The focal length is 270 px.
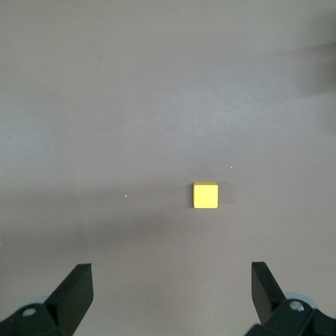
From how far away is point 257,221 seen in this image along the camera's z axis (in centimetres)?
60.6

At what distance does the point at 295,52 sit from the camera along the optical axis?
561mm

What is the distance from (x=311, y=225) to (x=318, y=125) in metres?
0.23

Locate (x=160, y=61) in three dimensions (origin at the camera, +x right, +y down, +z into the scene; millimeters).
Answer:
(-15, -229, 584)

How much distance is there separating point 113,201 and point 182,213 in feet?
0.52

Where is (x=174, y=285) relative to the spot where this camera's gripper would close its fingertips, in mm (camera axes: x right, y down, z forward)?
(12, 216, 472)

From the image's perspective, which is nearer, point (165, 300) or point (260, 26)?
point (260, 26)

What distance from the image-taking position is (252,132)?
0.59 meters

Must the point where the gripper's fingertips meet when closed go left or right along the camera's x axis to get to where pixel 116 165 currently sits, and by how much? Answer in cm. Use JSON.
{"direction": "left", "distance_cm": 11.8}

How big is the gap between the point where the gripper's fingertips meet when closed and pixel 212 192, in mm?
415

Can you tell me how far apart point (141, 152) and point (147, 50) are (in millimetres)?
218

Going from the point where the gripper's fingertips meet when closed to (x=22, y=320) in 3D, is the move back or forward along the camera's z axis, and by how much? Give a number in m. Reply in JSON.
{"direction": "back", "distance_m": 0.061}

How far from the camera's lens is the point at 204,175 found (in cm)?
60.4

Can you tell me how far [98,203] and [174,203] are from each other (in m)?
0.17

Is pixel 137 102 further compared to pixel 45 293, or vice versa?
pixel 45 293

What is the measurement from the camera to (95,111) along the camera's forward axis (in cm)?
60.5

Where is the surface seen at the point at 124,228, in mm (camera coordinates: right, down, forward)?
(-99, 139, 629)

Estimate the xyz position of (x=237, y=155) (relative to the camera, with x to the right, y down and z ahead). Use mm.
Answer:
(155, -27, 594)

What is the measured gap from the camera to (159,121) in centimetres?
59.8

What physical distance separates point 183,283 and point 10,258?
1.330 ft

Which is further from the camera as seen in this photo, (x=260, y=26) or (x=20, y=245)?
(x=20, y=245)

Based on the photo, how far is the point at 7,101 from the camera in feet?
2.02

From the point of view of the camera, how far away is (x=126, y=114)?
601 mm

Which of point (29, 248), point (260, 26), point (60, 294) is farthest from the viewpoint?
point (29, 248)

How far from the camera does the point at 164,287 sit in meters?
0.64

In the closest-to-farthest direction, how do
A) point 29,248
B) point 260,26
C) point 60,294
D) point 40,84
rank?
point 60,294 < point 260,26 < point 40,84 < point 29,248

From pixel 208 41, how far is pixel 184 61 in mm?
67
